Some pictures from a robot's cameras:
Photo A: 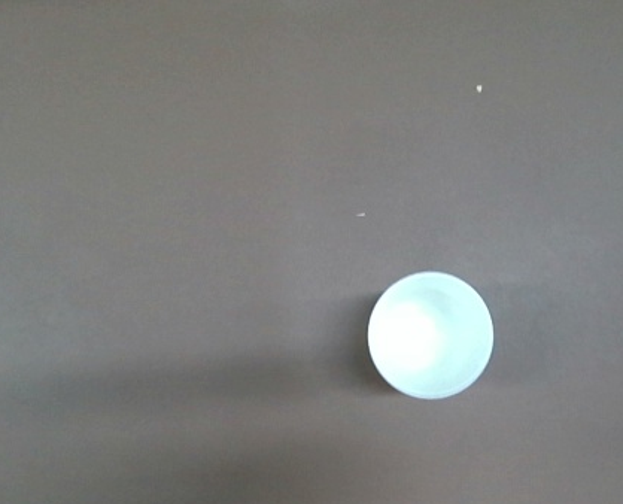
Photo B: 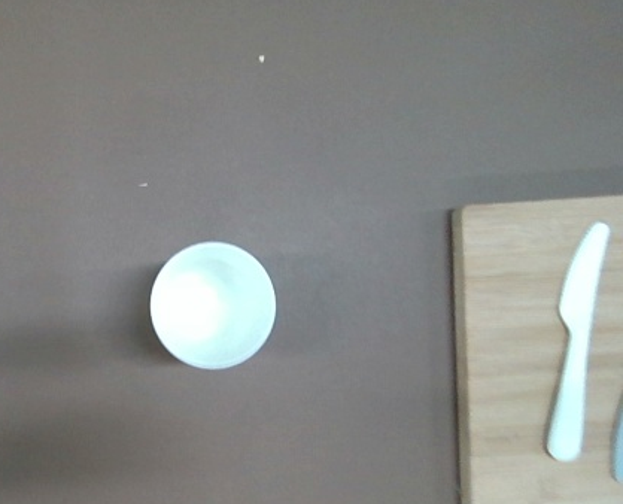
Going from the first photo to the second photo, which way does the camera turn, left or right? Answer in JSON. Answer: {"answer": "right"}
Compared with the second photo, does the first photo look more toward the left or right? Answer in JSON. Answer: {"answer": "left"}
